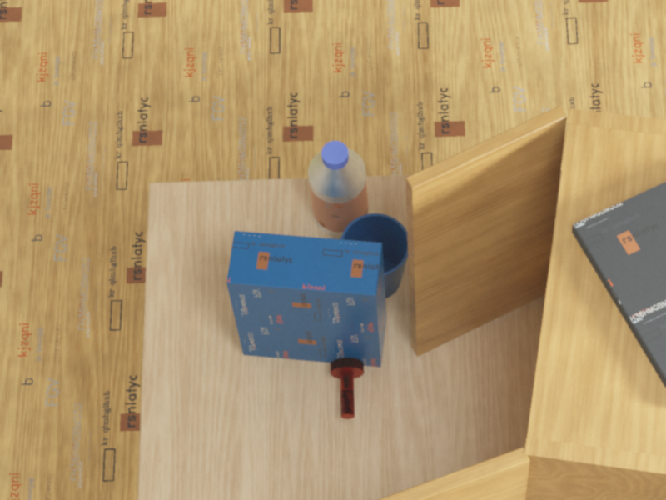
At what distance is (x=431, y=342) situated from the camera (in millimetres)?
2227

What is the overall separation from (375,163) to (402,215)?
845mm

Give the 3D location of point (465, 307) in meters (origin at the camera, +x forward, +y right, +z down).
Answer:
(2.186, 0.147, 0.064)

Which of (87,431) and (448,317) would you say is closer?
(448,317)

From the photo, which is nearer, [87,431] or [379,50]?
[87,431]

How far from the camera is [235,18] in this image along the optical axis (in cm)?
329.6

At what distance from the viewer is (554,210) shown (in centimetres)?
207.4

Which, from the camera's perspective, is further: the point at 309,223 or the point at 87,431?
the point at 87,431

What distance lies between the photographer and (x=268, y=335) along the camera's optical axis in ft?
7.199

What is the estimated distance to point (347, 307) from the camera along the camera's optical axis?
6.892 ft

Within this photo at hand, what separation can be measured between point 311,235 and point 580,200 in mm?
531

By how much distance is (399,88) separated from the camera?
322.1 cm

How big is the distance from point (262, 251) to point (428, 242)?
0.198 metres

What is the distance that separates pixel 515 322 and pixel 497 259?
16.5 centimetres

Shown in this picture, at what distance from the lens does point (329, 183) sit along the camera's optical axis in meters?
2.215

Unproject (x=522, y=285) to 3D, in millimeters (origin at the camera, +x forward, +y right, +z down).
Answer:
(2209, 213, 40)

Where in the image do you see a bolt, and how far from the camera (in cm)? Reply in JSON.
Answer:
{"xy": [346, 377], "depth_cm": 220.9}

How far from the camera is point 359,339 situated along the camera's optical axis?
2175mm
